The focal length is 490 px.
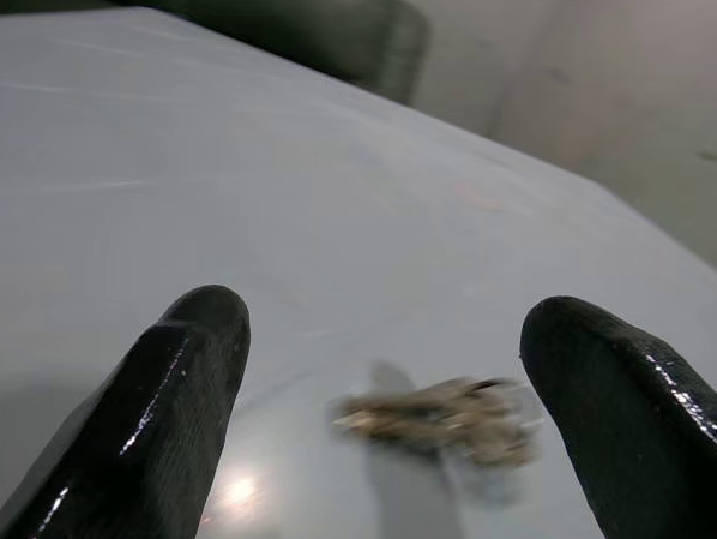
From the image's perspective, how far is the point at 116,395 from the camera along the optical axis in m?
0.061

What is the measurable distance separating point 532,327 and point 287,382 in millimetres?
73

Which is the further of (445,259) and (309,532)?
(445,259)

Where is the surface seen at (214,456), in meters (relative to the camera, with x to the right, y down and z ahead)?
(-0.024, 0.031, 0.079)

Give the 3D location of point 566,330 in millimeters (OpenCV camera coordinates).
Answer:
(37, 11, 86)

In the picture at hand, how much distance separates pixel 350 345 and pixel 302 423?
0.043 meters

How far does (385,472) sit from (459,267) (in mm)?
162

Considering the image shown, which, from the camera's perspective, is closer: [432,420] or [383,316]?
[432,420]

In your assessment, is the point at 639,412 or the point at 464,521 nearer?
the point at 639,412

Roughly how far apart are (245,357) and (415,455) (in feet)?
0.214

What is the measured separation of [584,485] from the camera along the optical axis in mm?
81

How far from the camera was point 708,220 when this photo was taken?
2.861ft

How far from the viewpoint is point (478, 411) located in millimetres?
152

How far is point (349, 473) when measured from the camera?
0.400ft

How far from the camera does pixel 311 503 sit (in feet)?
0.363

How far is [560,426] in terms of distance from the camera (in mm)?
89

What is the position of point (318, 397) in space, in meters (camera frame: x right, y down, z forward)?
(-0.012, 0.037, 0.139)

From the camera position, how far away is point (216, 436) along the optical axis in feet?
0.262

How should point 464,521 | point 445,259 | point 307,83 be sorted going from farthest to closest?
point 307,83, point 445,259, point 464,521

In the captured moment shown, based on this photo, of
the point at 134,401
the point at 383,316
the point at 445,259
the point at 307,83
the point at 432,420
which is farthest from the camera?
the point at 307,83

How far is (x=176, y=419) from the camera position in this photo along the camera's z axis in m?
0.063

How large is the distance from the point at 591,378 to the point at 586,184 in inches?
31.73

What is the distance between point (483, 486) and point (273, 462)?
0.060m
